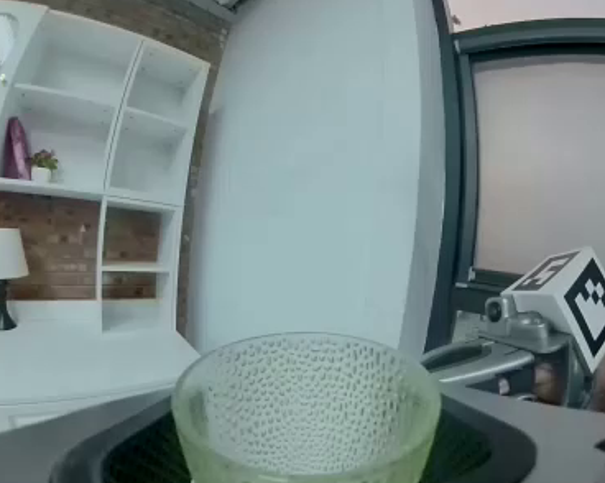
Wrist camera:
<question>Locate a can and estimate the distance from the camera (centimetres). Answer can't see it if you can't see it.</question>
<answer>can't see it</answer>
<question>Where in the image do you see the cup, and how far from the camera (in centimetres)? Answer can't see it if you can't see it.</question>
<answer>(x=306, y=444), 10.6 centimeters</answer>
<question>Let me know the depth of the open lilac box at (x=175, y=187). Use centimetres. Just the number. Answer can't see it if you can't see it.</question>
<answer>can't see it</answer>
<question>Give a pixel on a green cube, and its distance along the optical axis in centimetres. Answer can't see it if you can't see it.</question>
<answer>can't see it</answer>
<question>Give me the depth of point (x=230, y=135). Use centimetres. Just the number.</question>
<answer>108.7</answer>
